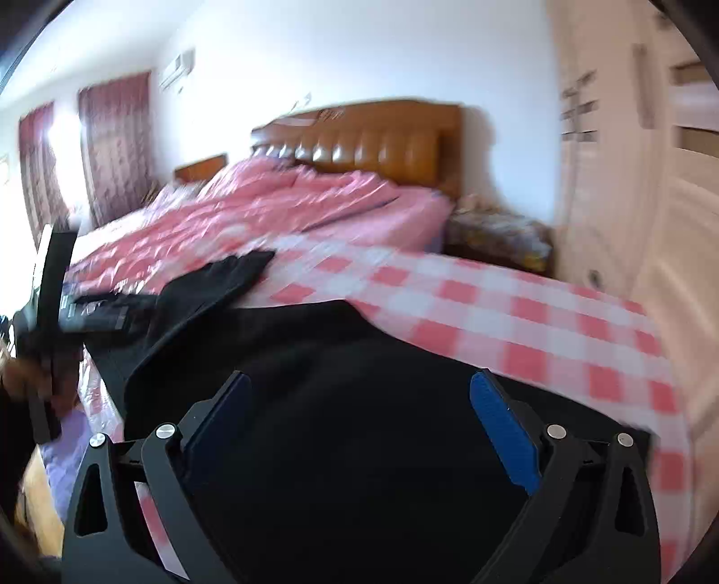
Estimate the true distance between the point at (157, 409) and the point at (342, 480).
Roughly 218 mm.
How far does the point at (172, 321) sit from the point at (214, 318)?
Roughly 83 mm.
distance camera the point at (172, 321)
Roughly 341 mm.
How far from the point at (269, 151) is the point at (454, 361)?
Roughly 2297 mm.
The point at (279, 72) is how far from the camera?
Roughly 1691 mm.
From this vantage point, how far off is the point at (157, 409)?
Roughly 229 mm.
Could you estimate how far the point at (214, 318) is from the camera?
Roughly 336 mm.
